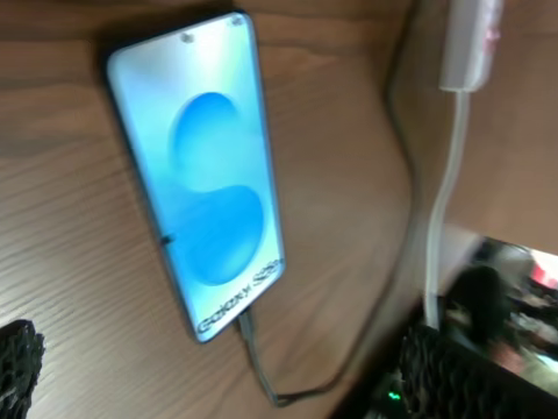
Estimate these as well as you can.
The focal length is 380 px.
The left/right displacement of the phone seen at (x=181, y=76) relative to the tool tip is 1.6 cm to the left.
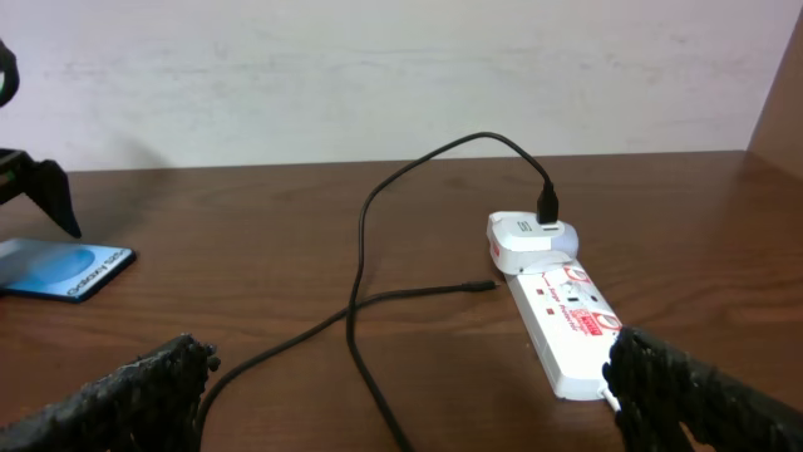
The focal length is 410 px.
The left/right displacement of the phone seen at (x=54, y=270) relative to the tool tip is 33.1 cm to the left.
